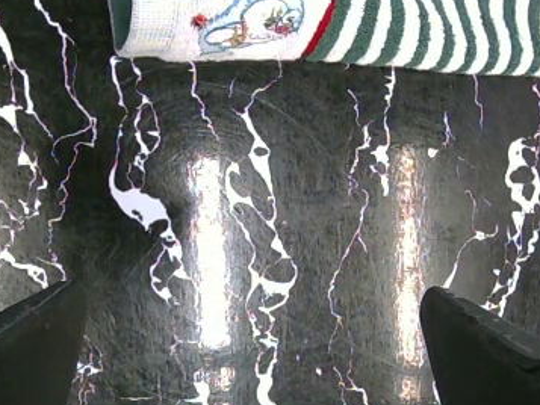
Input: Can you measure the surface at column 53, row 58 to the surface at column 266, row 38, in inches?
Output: 3.7
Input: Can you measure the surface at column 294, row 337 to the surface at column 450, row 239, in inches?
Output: 4.1
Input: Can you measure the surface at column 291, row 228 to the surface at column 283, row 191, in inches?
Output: 0.8
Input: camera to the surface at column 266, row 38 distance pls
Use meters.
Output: 0.259
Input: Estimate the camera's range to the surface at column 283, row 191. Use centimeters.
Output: 29.8
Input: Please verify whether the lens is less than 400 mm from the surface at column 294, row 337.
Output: yes
